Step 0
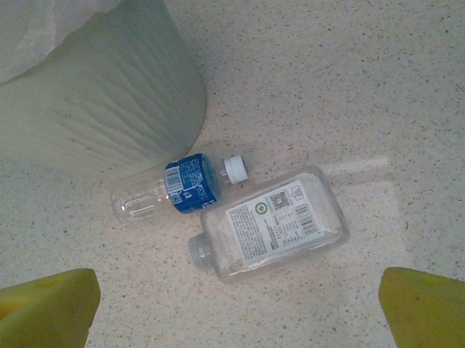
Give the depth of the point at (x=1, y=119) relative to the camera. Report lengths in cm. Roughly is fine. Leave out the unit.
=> 19
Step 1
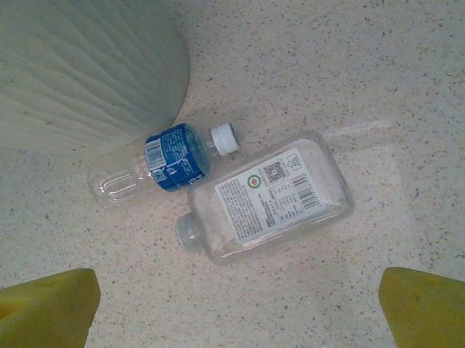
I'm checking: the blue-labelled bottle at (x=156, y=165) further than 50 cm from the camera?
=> no
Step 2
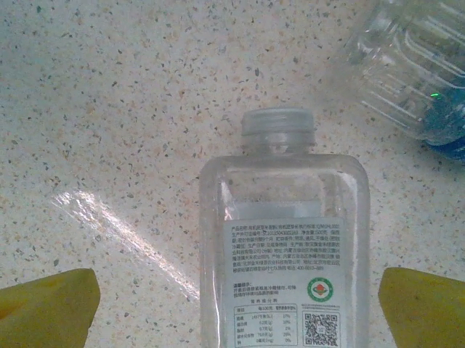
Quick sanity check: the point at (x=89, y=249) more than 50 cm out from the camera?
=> no
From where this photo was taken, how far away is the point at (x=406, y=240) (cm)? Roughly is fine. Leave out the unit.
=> 19
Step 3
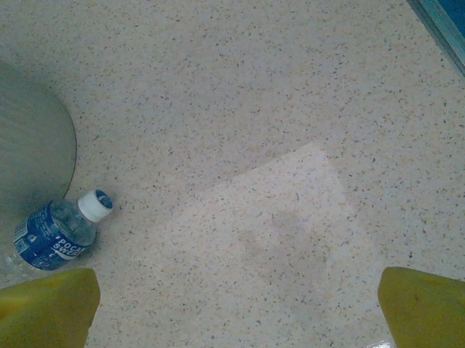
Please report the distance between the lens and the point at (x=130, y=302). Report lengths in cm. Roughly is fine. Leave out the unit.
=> 31
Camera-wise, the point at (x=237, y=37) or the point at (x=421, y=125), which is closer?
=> point at (x=421, y=125)
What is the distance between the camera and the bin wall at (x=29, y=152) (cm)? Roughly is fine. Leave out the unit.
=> 28
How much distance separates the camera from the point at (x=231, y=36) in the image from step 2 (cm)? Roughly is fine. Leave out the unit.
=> 19
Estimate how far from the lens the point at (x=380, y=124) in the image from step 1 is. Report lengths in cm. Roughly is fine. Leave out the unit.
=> 29
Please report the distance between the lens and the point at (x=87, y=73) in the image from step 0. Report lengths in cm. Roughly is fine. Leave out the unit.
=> 20
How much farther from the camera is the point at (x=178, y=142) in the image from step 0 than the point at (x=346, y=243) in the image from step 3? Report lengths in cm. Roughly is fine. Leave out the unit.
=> 7
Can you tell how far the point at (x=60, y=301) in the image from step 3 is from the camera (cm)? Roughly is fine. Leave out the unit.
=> 7
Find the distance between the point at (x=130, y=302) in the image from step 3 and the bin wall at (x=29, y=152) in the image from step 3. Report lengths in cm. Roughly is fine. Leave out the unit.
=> 19
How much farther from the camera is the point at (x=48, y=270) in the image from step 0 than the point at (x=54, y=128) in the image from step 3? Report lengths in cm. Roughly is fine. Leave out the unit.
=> 8
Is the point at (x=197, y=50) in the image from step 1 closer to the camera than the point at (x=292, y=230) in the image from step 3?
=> no
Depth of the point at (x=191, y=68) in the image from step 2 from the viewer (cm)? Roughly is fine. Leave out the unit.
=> 19
